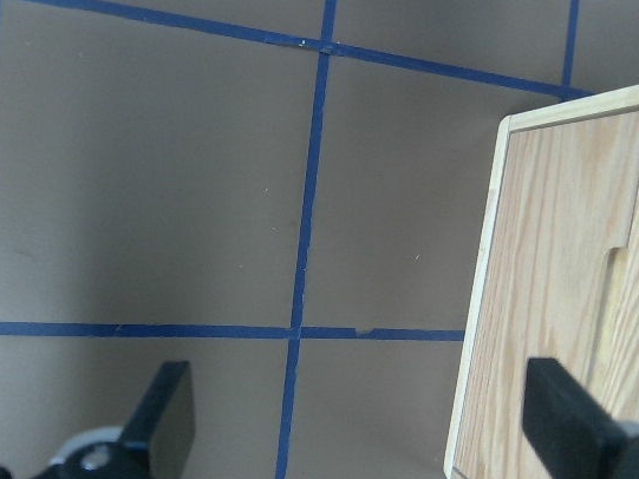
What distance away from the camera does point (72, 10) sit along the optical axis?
0.40 m

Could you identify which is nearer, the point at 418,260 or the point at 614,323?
the point at 614,323

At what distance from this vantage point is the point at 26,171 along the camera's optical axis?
1.300 ft

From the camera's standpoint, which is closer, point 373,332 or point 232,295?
point 232,295

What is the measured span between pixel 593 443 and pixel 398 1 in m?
0.43

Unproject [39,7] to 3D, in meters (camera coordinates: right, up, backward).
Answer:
(-0.198, 0.164, -0.390)

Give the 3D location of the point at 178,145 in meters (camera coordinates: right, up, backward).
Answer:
(-0.108, 0.072, -0.425)

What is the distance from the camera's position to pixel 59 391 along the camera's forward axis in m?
0.41

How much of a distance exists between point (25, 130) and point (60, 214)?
0.06 metres

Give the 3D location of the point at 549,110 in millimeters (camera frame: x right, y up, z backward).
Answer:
(184, 103, -443)

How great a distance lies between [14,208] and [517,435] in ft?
1.35

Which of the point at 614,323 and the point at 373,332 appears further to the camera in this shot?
the point at 373,332

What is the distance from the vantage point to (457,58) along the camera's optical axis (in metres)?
0.49

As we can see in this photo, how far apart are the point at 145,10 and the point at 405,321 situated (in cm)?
33.0

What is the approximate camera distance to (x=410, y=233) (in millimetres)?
488

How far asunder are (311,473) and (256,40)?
0.37 meters

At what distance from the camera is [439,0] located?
0.48m

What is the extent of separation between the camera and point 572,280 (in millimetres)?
394

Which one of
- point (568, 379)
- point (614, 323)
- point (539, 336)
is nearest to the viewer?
point (568, 379)

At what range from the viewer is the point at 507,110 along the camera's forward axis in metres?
0.51

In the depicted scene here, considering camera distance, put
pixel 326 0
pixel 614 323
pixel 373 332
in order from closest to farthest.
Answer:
pixel 614 323
pixel 326 0
pixel 373 332

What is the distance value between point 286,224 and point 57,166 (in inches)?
6.97

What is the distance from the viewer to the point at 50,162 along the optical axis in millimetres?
400
